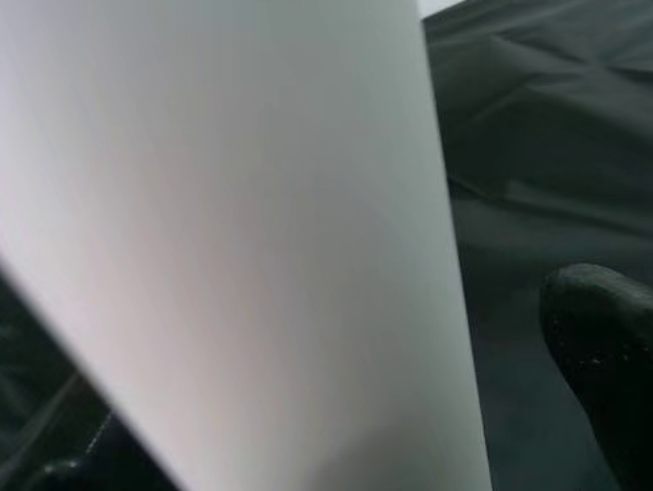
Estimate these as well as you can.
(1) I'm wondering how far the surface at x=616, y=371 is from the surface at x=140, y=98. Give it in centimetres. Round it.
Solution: Close to 7 centimetres.
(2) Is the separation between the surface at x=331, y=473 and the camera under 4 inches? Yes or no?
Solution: yes
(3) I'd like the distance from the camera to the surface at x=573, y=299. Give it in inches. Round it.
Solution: That's 3 inches.
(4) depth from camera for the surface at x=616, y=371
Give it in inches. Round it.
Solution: Estimated at 3 inches.
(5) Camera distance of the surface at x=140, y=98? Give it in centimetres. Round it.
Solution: The depth is 5 centimetres.
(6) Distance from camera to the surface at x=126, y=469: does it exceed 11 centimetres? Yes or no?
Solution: no
